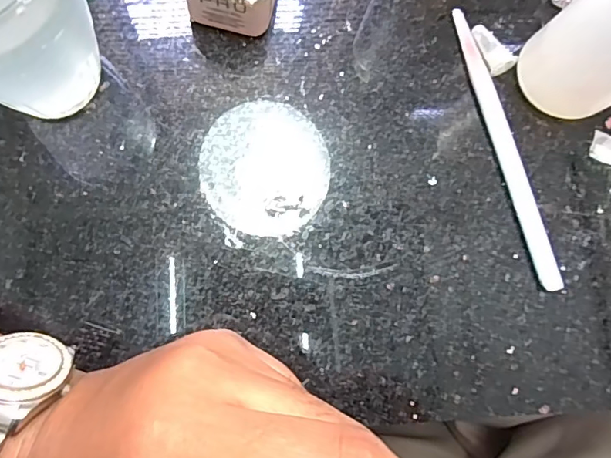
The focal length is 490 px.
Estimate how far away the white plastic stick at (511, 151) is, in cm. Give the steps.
Opposite edges: (457, 9), (555, 292)
Real size ≈ 14.1 cm
Apparent size = √((555 - 457)² + (292 - 9)²) = 299 px
Distance from the camera = focal length × real size / apparent size = 490 × 14.1 / 299 = 23.1 cm
